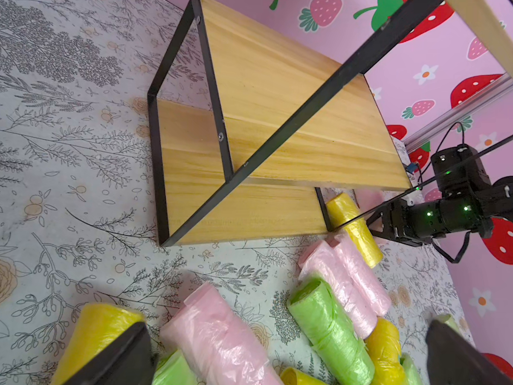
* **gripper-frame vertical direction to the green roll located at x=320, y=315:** down
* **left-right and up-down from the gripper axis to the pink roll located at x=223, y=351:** 68 mm to the left, 180 mm down
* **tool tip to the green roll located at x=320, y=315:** 302 mm
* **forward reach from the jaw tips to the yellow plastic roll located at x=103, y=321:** 93 mm
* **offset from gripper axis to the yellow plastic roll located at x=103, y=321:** 154 mm to the left, 118 mm down
